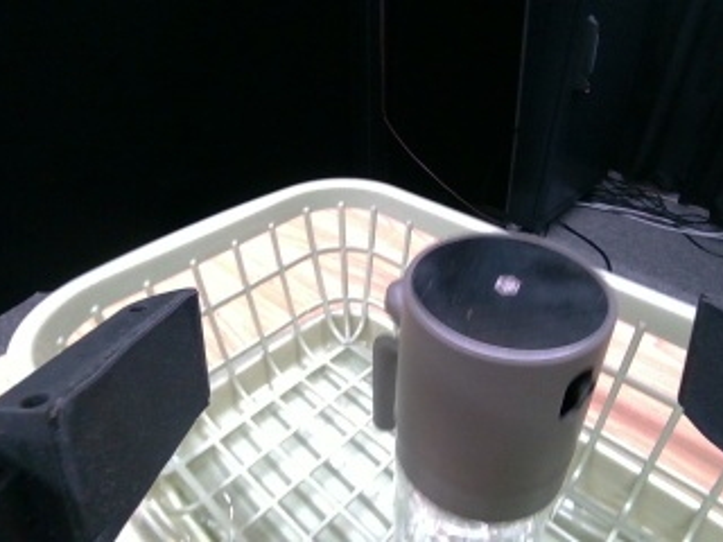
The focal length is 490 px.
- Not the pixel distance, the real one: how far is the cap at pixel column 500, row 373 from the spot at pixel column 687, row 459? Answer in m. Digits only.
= 0.282
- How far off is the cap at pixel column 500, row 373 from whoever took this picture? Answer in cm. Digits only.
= 11.4
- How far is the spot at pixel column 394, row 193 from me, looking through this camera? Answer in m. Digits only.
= 0.328
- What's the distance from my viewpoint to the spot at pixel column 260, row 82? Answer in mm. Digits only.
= 1303
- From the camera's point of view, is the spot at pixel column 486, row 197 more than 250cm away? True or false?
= false
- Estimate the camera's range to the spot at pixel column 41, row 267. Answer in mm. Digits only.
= 1172
